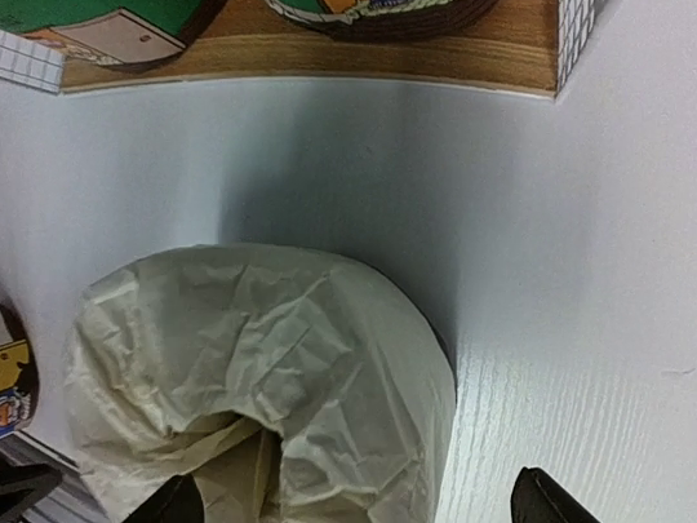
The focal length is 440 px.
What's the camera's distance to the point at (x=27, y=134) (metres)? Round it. 0.26 metres
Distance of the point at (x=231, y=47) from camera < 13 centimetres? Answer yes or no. no
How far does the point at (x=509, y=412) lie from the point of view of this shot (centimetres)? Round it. 19 centimetres
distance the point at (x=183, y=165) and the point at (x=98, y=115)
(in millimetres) 82 millimetres
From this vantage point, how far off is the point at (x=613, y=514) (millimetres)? 175 millimetres
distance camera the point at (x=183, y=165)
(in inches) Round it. 9 inches
